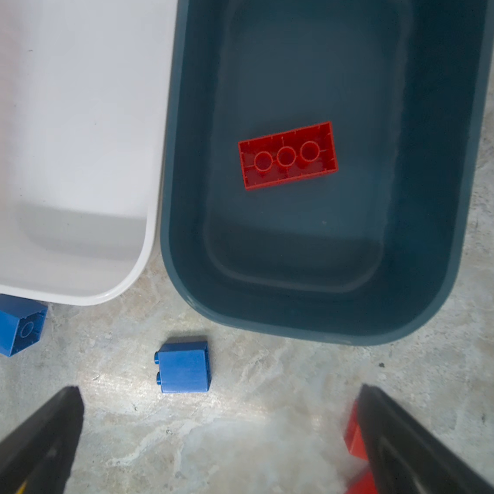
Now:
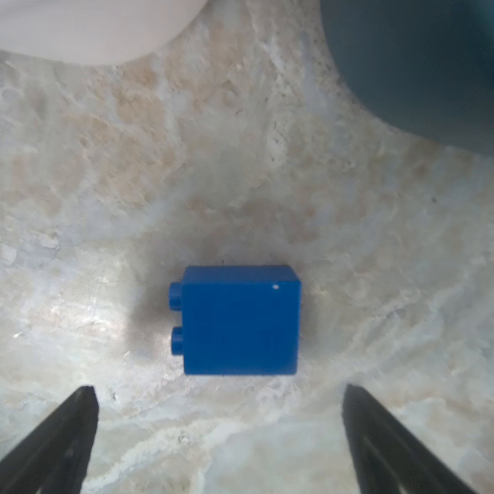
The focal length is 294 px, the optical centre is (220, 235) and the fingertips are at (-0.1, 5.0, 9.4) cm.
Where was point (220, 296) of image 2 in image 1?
[173, 356]
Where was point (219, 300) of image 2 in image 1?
[173, 358]
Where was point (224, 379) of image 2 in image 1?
[184, 397]
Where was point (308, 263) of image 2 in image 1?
[215, 340]
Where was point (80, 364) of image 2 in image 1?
[120, 392]
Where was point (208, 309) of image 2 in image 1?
[169, 362]
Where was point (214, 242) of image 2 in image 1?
[174, 332]
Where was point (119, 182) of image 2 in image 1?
[135, 310]
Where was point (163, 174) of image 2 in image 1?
[151, 306]
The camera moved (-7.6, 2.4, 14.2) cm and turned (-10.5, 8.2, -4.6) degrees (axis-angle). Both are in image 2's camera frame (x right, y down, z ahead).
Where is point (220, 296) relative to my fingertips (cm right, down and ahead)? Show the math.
In image 1: (173, 356)
Lens distortion: small
Without the rotation = (173, 356) rotated by (10.5, -8.2, 4.6) degrees = (125, 294)
Shift in x = 125 - 220 = -95 px
Pixels from centre = 125 - 220 = -95 px
Depth = (focal length * move right - pixels from centre * move ahead) / shift = (294 * (-7.6) - (-95) * 14.2) / (-95) = (-2234.4 - (-1349)) / (-95) = -885.4 / (-95) = 9.3 cm
Right of the camera = (x - centre x) * depth / focal length = (220 - 220) * 9.3 / 294 = 0.0 cm
Down from the camera = (y - centre y) * depth / focal length = (296 - 235) * 9.3 / 294 = 1.9 cm
Offset = (right, down, depth) - fingertips = (0.0, 1.9, 9.3) - (-0.1, 5.0, 9.4) = (0.1, -3.1, -0.1) cm
If I closed now, would that point be between the fingertips? no
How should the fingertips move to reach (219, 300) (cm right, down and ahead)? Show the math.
In image 1: (173, 358)
Lens distortion: small
Without the rotation = (173, 358) rotated by (10.5, -8.2, 4.6) degrees = (125, 296)
Shift in x = 125 - 219 = -94 px
Pixels from centre = 125 - 220 = -95 px
Depth = (focal length * move right - pixels from centre * move ahead) / shift = (294 * (-7.6) - (-95) * 14.2) / (-94) = (-2234.4 - (-1349)) / (-94) = -885.4 / (-94) = 9.4 cm
Right of the camera: about 0.0 cm
Down from the camera: about 1.9 cm
Offset = (right, down, depth) - fingertips = (0.0, 1.9, 9.4) - (-0.1, 5.0, 9.4) = (0.1, -3.1, 0.0) cm
If I closed now, would that point be between the fingertips? no
